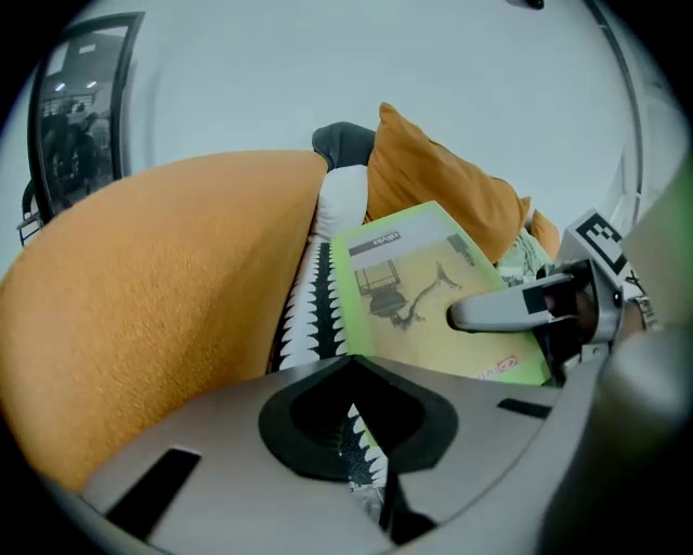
Question: What's the depth of the orange pillow at (433, 185) in this frame? I need it in m.
Answer: 0.311

Question: So how far away from us is the point at (455, 193) in this picture? I need it in m.
Answer: 0.309

Question: Which object has the greater depth, the point at (450, 284) or the point at (309, 134)?
Answer: point at (309, 134)

Question: Tell me the distance between the camera and the point at (496, 300). I need it in m.
Answer: 0.098

Question: Checking: how far is the point at (462, 307) from my camera right now? I need it in m.
Answer: 0.112

Question: Report the depth value at the point at (494, 234). I need it in m.
Answer: 0.337

Question: the point at (474, 215) further than 0.2 meters from cam
Yes or no?
Answer: yes

